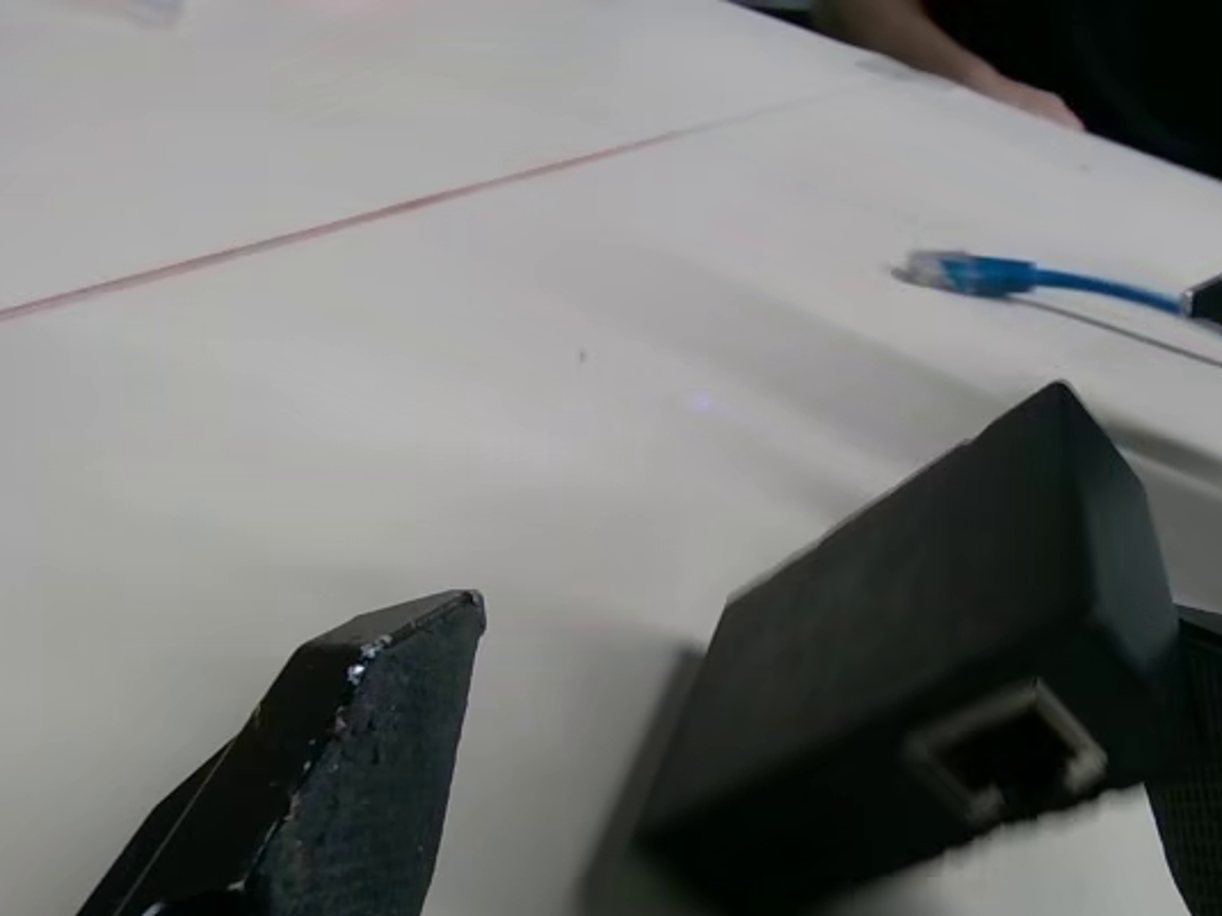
**Please tell me the depth of the small black box seen at x=953, y=672 as seen from the camera.**
~7.9 centimetres.

**Longest visible extent of the small black box seen at x=953, y=672?**
~6.1 centimetres.

